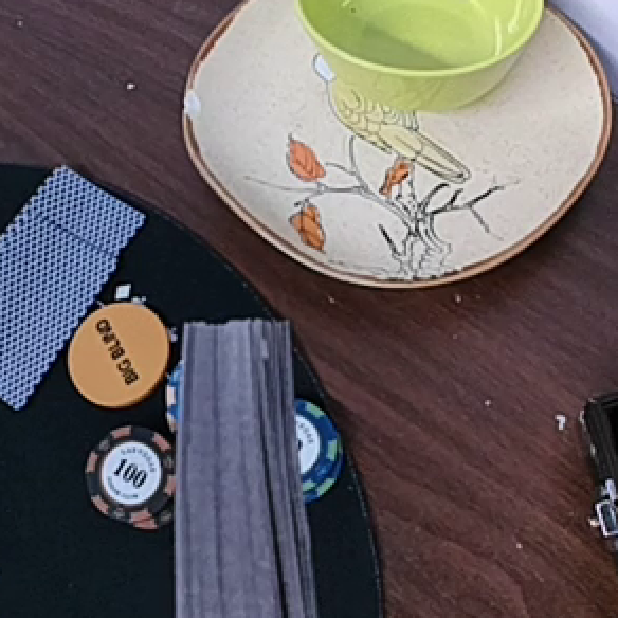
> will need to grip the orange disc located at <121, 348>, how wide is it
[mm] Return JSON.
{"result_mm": 49}
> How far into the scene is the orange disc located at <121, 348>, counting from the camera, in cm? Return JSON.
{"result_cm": 31.8}
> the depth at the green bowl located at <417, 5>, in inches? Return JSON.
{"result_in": 13.0}
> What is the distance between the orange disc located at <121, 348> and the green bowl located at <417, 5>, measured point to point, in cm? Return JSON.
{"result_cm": 22.2}
